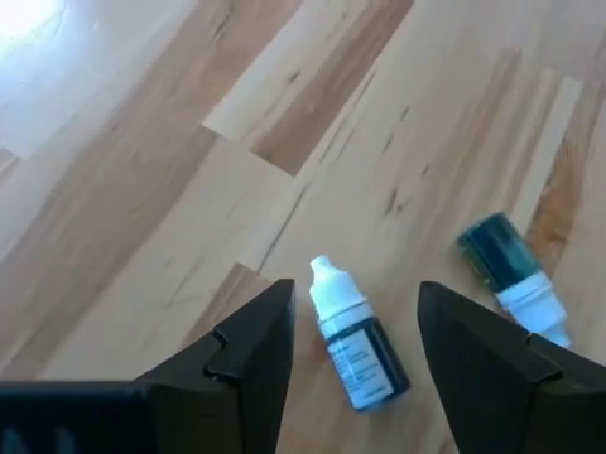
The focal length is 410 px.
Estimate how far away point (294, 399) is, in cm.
13.0
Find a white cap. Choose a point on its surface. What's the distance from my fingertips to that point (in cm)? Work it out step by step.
Where the fingertips would meet: at (363, 302), depth ≈ 11.0 cm
White cap: at (336, 294), depth ≈ 12.6 cm
Forward = object depth - fingertip depth = 12.6 - 11.0 = 1.6 cm
Right of the fingertips ≈ -0.7 cm
Down from the fingertips ≈ 0.1 cm
Straight-line distance = √(forward² + right² + down²) = √(1.6² + (-0.7)² + 0.1²) = 1.7 cm
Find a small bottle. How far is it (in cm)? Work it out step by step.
Position in the image: (371, 373)
Edges: (317, 257), (385, 402)
Apparent size = √((385 - 317)² + (402 - 257)²) = 160 px
Real size ≈ 4.9 cm
Depth = focal length × real size / apparent size = 410 × 4.9 / 160 = 12.6 cm
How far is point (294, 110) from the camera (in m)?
0.17
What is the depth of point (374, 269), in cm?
14.7
